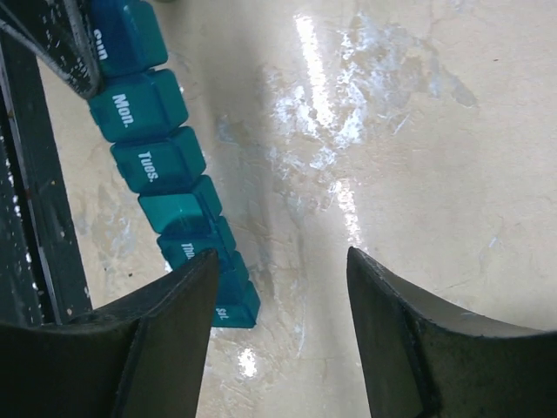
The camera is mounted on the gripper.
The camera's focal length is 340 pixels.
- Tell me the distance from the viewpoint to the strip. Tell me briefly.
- Roughly 16.7 centimeters.
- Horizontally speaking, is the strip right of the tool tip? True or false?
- False.
